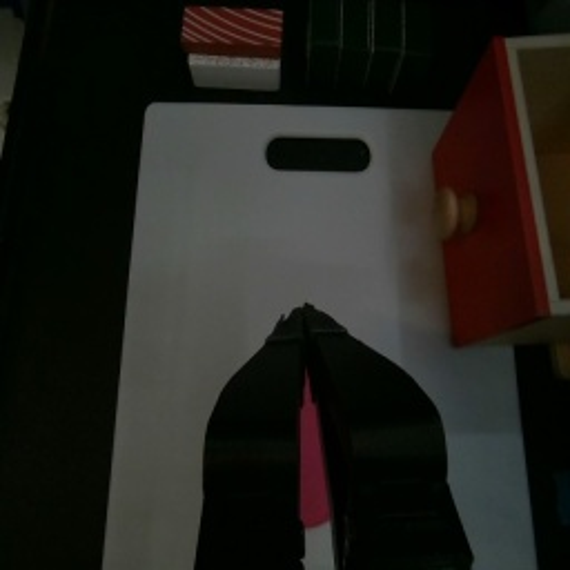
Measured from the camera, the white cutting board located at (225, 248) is 26.8 centimeters away.
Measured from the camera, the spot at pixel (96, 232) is 27.1 centimeters away.
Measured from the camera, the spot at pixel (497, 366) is 25.4 centimeters away.
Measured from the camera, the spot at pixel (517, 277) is 17.5 centimeters away.
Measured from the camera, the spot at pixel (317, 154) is 28.4 centimeters away.
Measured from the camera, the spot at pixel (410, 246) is 27.0 centimeters away.
